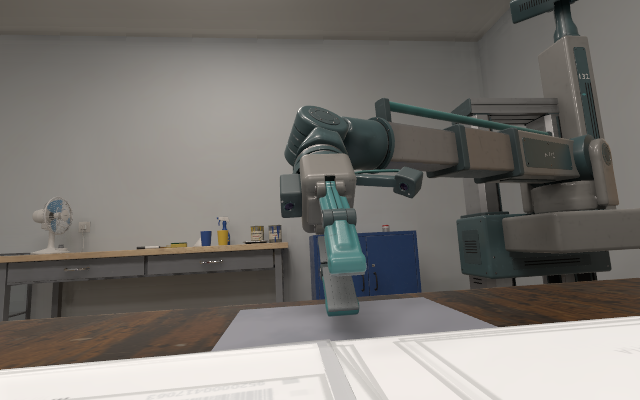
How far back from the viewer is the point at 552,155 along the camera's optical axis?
700 mm

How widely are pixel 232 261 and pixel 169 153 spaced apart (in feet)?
3.987

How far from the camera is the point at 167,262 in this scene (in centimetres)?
205.9

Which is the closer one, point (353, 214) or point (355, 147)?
point (353, 214)

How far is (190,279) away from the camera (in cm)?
259.5

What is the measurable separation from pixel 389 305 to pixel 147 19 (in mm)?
3127

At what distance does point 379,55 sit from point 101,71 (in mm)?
2439

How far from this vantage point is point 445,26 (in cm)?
288.9

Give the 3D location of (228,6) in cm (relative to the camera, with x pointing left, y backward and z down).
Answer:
(71.2, -251.7, -150.5)

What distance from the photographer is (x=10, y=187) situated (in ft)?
8.382

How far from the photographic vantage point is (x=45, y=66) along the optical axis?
8.880 ft

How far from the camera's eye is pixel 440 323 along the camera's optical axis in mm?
262

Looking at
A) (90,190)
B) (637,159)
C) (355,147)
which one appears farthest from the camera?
(90,190)

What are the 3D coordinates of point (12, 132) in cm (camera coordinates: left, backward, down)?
(248.1, -261.1, -54.5)

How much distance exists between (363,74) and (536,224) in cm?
253.8

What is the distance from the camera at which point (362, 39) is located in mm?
3017

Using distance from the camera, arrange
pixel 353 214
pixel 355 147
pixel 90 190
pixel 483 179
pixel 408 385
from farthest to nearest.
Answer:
pixel 90 190
pixel 483 179
pixel 355 147
pixel 353 214
pixel 408 385

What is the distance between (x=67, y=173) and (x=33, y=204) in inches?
13.40

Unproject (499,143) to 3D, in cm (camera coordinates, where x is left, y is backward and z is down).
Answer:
(-33.6, -60.6, -10.6)

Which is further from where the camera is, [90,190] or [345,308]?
[90,190]

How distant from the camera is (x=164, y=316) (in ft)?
1.131

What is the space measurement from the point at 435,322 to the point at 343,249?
0.354ft
